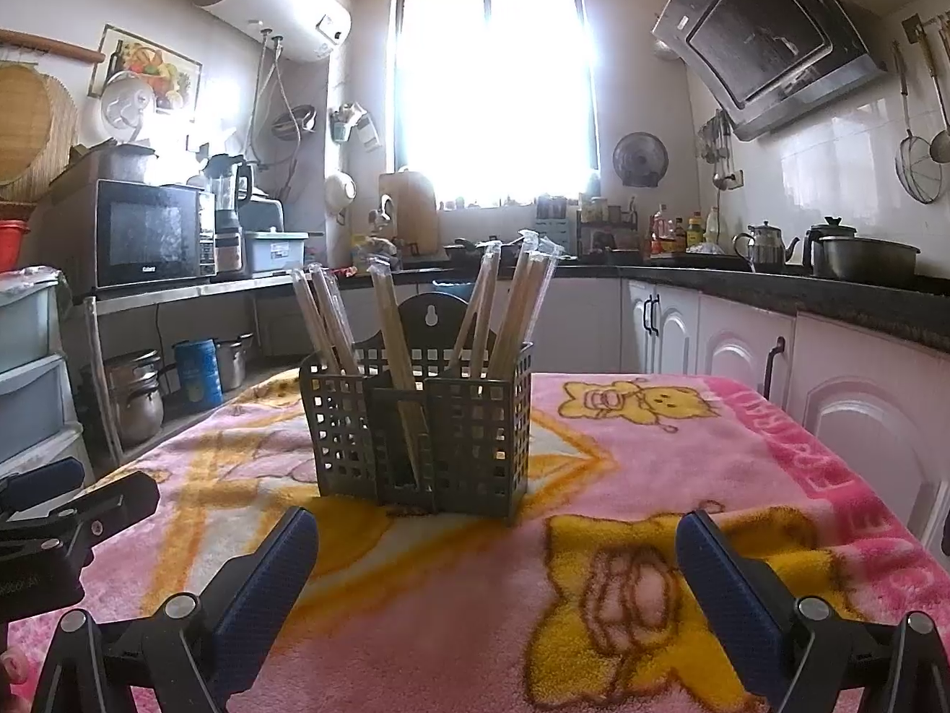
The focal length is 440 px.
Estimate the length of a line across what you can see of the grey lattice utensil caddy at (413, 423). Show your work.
Real span ≈ 17.5 cm
Edge pixels: (406, 504), (427, 293)
Apparent span = √((427 − 406)² + (504 − 293)²) = 212 px
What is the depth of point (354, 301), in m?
1.779
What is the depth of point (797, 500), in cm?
29.8
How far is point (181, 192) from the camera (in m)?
0.900
